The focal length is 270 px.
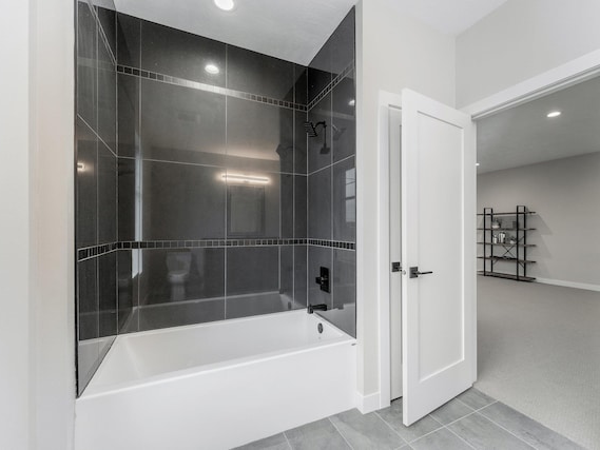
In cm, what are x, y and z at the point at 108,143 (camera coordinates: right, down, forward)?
(-119, -51, 175)

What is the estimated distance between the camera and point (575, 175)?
5229mm

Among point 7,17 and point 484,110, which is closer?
point 7,17

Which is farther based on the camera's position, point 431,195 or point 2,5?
point 431,195

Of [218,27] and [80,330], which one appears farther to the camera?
[218,27]

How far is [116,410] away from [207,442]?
48 cm

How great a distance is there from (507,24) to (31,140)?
2.67 metres

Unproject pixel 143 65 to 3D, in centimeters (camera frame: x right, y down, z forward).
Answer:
(-115, -118, 207)

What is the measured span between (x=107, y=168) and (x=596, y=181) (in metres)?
7.64

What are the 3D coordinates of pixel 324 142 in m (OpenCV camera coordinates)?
(0.21, -0.69, 2.27)

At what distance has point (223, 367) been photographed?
4.84 feet

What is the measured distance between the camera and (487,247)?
22.8ft

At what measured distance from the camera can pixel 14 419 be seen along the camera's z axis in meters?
0.96

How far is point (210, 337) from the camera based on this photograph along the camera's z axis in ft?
7.14

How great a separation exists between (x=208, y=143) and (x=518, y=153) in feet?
19.3

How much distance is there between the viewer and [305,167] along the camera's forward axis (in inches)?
101

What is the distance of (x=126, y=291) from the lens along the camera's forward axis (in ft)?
6.45

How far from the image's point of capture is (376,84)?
1809 millimetres

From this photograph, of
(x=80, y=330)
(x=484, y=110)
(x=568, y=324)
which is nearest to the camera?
(x=80, y=330)

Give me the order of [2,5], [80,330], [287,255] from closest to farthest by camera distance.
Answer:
[2,5] < [80,330] < [287,255]

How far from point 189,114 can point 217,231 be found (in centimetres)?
94

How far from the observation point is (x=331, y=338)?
1909 mm

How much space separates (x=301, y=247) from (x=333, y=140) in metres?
1.01
